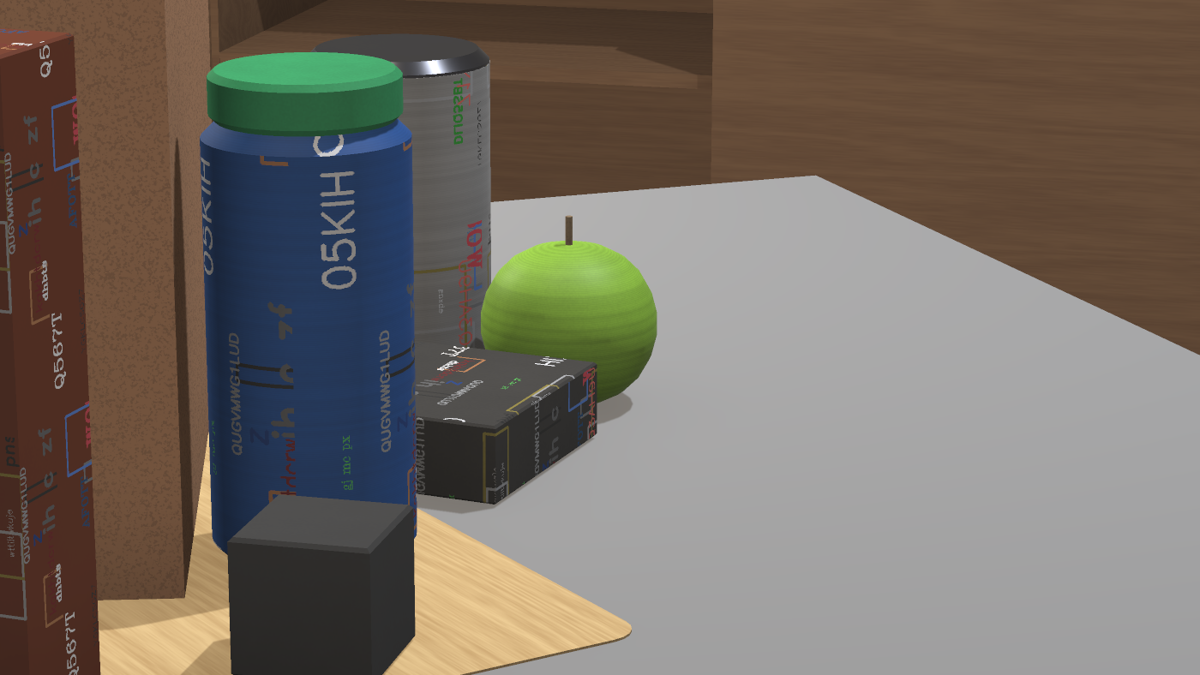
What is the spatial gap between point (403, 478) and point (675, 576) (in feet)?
0.28

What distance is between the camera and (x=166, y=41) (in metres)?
0.87

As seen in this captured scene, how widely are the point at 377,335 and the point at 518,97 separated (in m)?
1.66

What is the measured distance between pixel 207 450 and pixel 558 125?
152.3 centimetres

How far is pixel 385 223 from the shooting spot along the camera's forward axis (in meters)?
0.90

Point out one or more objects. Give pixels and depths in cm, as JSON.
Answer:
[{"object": "block", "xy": [321, 588], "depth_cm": 83.5}]

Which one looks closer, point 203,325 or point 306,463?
point 306,463

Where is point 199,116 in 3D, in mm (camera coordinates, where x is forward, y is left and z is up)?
(1044, 134, 74)

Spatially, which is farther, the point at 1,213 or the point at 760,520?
the point at 760,520

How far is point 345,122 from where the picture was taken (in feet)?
2.91

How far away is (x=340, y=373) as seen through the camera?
904mm

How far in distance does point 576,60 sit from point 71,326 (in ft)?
4.93

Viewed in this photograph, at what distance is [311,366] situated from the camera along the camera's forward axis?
0.90 meters

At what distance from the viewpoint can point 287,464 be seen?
35.81 inches

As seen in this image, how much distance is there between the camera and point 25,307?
782 mm

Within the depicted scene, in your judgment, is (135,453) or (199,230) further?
(199,230)

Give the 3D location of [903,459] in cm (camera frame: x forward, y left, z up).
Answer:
(104.3, -10.2, -4.1)

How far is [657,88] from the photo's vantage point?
2.52 meters
